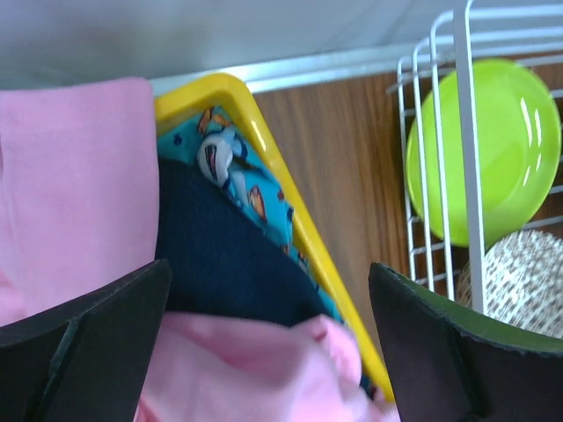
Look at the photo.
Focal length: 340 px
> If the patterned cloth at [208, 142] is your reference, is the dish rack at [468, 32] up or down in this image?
up
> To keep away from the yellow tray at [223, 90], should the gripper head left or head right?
right
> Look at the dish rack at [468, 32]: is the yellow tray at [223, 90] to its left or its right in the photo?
left
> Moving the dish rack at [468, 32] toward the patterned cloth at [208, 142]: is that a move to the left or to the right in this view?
left
